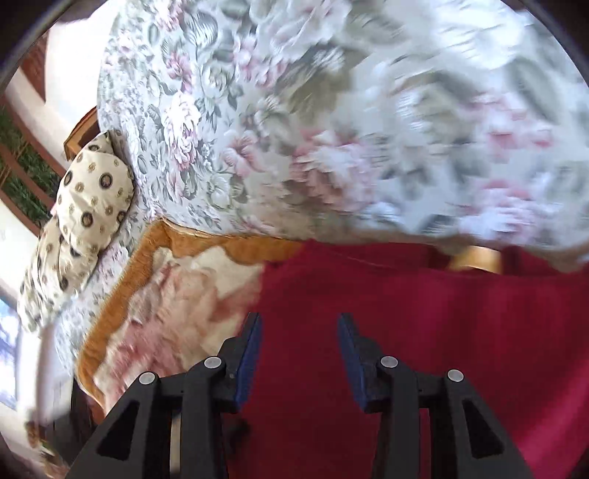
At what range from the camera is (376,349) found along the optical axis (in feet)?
0.27

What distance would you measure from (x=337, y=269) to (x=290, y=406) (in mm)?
117

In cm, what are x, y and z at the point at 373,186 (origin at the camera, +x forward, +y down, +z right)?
(18.3, -6.5, 6.7)

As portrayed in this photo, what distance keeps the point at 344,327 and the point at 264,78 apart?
0.23 meters

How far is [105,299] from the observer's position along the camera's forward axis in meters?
0.38

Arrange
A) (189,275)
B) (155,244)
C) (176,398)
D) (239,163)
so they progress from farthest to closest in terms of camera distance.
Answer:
1. (155,244)
2. (189,275)
3. (239,163)
4. (176,398)

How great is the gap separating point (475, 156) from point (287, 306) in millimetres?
194

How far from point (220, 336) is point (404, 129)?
27.3cm

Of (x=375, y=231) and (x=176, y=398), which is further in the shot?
(x=375, y=231)

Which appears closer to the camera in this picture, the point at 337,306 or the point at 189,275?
the point at 337,306

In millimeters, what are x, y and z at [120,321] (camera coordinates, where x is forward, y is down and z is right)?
(372, 131, -383)

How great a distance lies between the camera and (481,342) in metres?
0.11

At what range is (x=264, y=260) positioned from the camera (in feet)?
0.94

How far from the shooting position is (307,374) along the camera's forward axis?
0.481 feet

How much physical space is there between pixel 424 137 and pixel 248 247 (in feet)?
0.81

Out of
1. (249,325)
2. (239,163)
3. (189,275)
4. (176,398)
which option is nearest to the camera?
(176,398)

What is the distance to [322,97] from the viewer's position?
6.15 inches

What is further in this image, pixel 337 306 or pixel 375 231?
pixel 375 231

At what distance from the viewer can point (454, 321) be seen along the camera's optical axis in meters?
0.13

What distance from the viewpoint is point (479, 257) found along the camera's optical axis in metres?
0.14

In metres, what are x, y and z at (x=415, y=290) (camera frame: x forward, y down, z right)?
(0.158, 0.023, 0.092)

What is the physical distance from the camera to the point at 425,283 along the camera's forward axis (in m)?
0.16

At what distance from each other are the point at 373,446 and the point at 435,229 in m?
0.18
